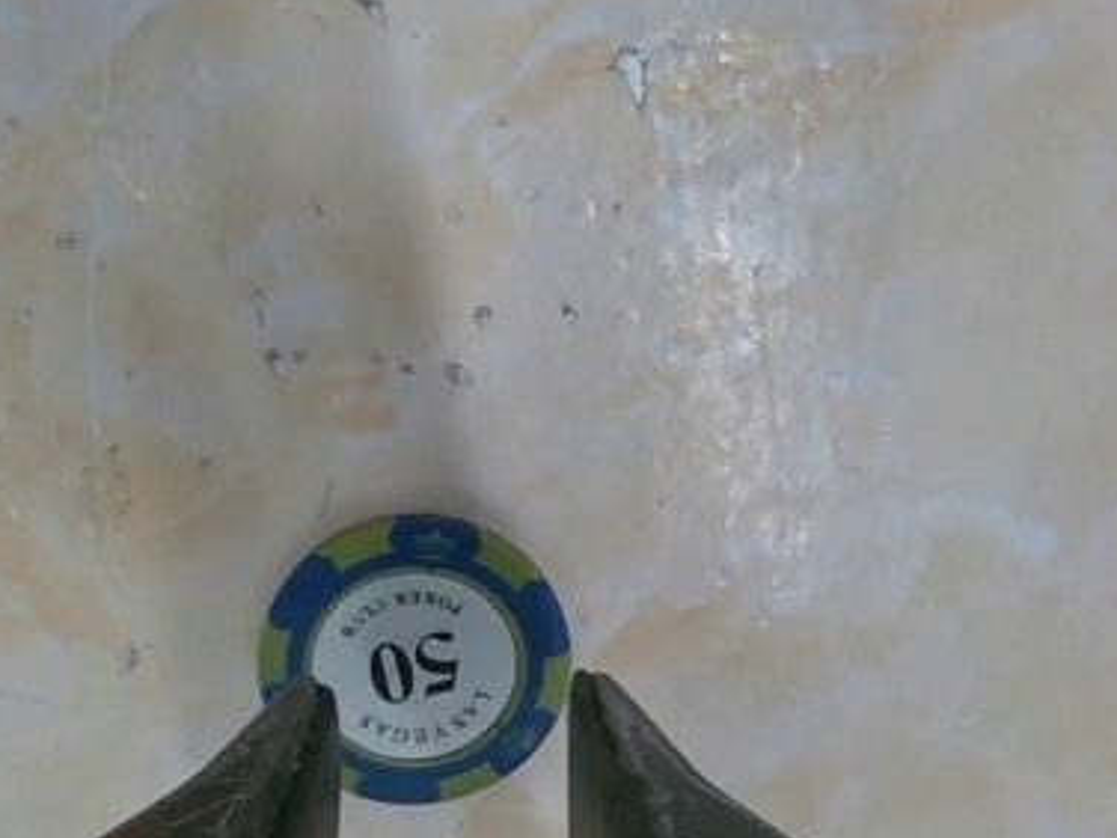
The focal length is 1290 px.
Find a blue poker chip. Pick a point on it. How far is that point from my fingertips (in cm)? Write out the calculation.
Where the fingertips would meet: pixel (454, 700), depth ≈ 14.9 cm
Blue poker chip: pixel (411, 610), depth ≈ 15.7 cm
Ahead = object depth - fingertip depth = 15.7 - 14.9 = 0.8 cm
Right of the fingertips ≈ -0.5 cm
Down from the fingertips ≈ -1.0 cm
Straight-line distance = √(ahead² + right² + down²) = √(0.8² + (-0.5)² + (-1.0)²) = 1.4 cm
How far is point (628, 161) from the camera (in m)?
0.147
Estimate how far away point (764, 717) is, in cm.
17.3
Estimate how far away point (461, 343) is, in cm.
15.3
